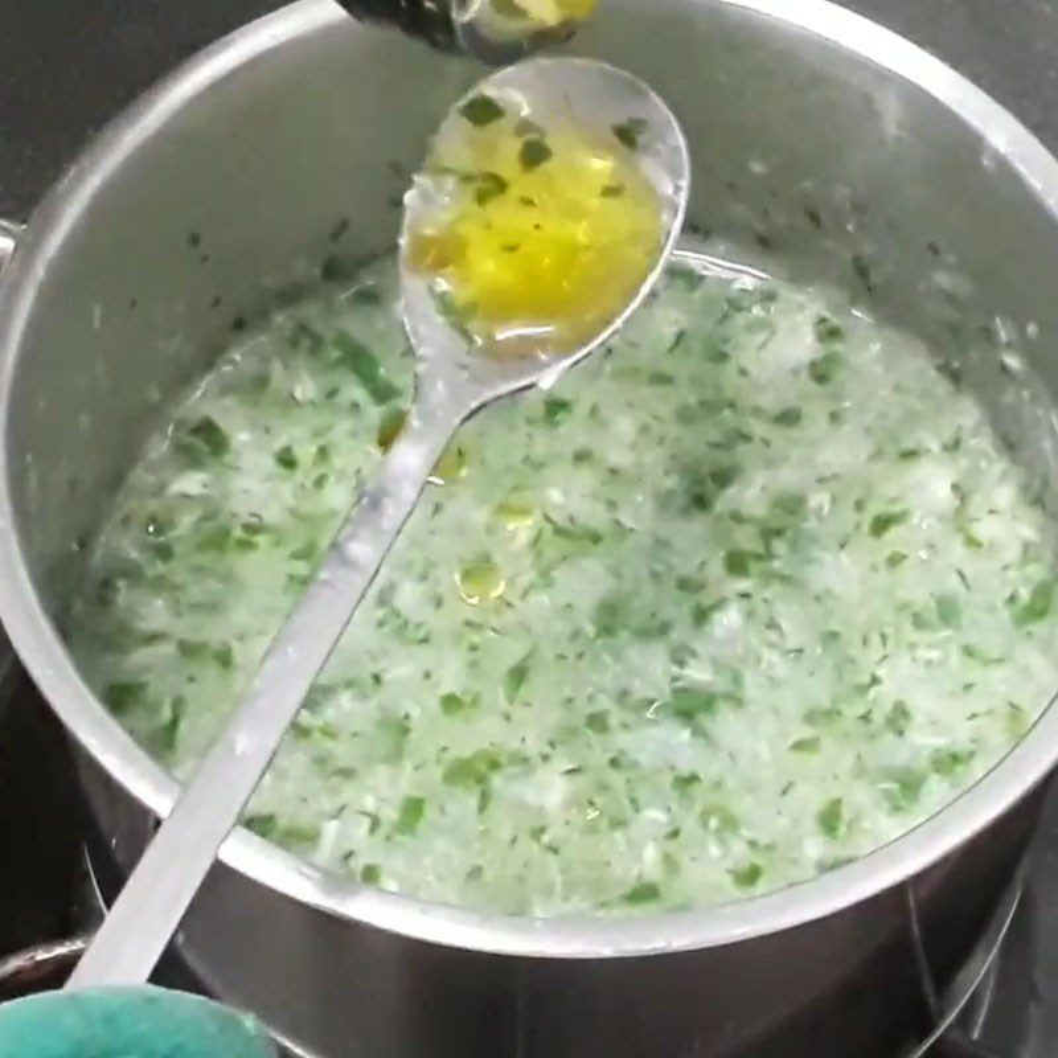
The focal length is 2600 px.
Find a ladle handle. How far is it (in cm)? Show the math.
Location: (262, 716)
Endpoints: (95, 985), (445, 406)
Apparent size = √((445 − 95)² + (985 − 406)²) = 677 px
True size ≈ 9.9 cm
Distance from the camera = focal length × true size ÷ apparent size = 2600 × 9.9 ÷ 677 = 38.0 cm
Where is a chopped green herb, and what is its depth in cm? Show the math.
Location: (365, 368)
Endpoints: (336, 333), (392, 400)
Apparent size = √((392 − 336)² + (400 − 333)²) = 87 px
True size ≈ 1.7 cm
Distance from the camera = focal length × true size ÷ apparent size = 2600 × 1.7 ÷ 87 = 50.8 cm
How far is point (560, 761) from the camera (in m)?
0.464
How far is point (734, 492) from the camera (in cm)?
50.6
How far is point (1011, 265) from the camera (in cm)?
48.1
